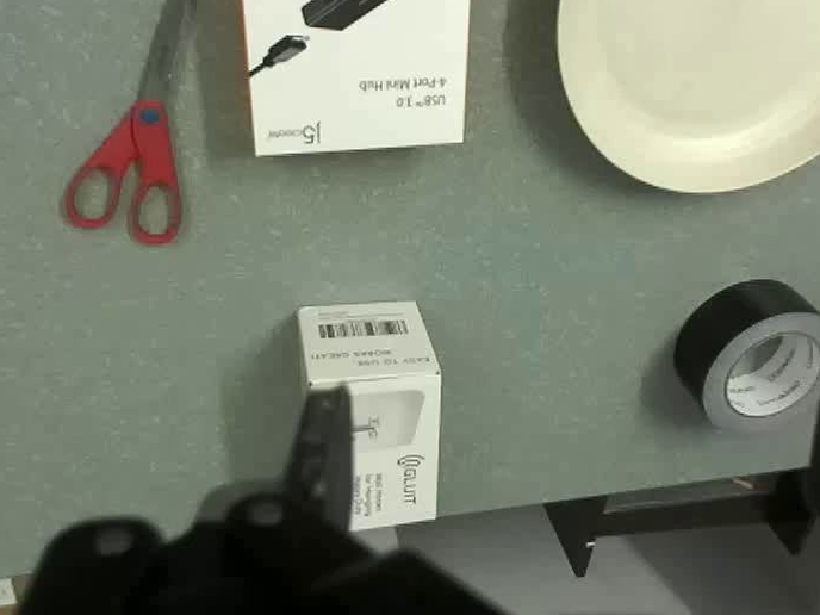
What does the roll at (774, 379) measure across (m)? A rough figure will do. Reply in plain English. The span of the roll at (774, 379) from edge to edge is 0.11 m.
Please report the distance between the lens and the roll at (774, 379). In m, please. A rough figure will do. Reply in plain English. The roll at (774, 379) lies at roughly 0.72 m from the camera.
